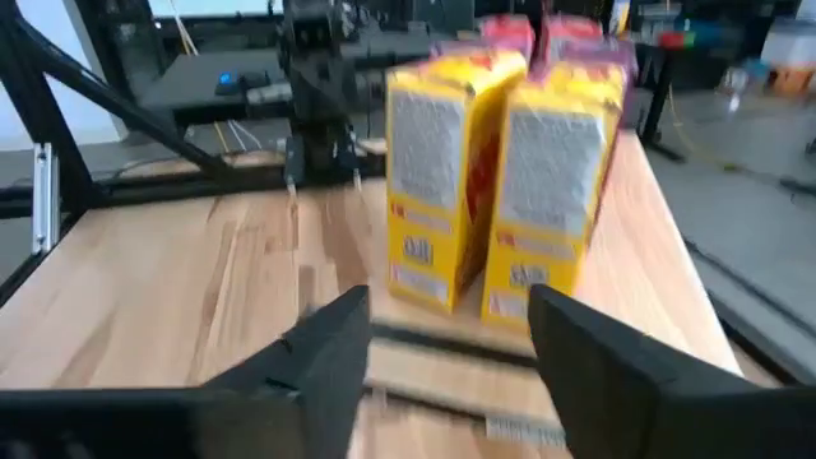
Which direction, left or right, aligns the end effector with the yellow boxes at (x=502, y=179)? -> Right
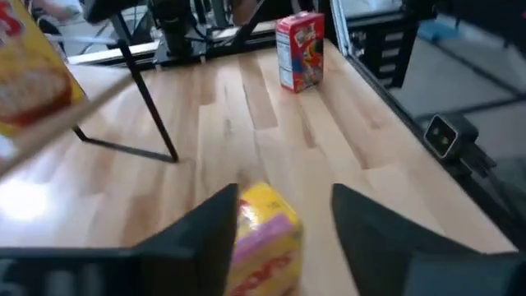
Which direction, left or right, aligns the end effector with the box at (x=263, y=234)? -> Left
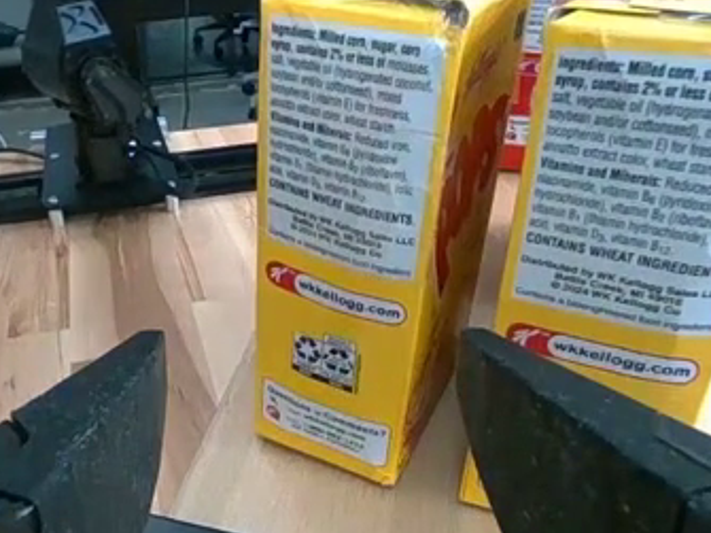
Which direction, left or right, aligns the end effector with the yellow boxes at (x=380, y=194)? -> Right
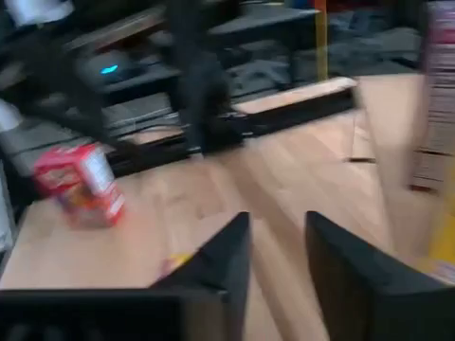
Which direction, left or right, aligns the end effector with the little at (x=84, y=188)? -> Left
